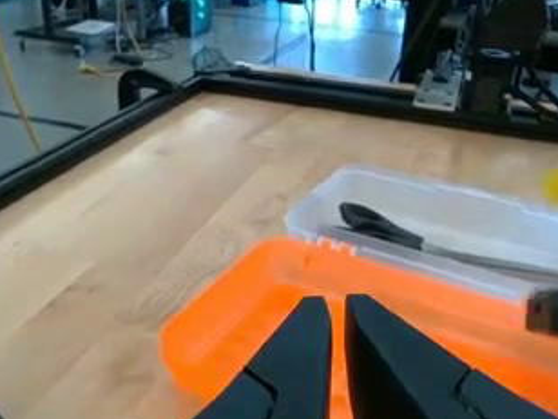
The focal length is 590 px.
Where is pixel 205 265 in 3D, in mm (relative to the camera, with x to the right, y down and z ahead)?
(-52, 40, 417)

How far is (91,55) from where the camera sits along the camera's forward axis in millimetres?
4179

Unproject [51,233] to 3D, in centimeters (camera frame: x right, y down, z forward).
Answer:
(-17.4, 1.8, 44.9)

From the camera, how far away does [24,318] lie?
35.6cm

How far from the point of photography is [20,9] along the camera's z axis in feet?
15.818

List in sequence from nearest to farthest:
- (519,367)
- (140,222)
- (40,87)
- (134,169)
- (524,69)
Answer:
1. (519,367)
2. (140,222)
3. (134,169)
4. (524,69)
5. (40,87)

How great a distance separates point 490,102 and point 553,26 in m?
0.399

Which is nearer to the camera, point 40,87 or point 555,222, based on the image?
point 555,222

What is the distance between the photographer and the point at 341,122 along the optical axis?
710 mm

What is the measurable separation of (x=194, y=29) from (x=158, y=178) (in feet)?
14.421

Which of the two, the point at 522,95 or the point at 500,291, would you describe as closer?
the point at 500,291

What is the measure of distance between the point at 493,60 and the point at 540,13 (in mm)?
86

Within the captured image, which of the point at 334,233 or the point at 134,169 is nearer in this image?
the point at 334,233

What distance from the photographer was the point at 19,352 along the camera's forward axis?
1.082 feet

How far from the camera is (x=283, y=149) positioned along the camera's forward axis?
0.622 meters

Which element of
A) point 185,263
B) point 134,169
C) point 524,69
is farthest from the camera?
point 524,69

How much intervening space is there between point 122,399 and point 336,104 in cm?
53.3

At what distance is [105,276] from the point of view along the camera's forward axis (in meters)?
0.399

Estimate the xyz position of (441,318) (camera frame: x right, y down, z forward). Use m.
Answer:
(0.096, 0.065, 0.349)

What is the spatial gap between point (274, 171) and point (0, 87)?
3.478 meters

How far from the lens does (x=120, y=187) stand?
52.3 cm

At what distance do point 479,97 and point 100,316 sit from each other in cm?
53.1

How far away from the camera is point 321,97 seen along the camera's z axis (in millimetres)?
762
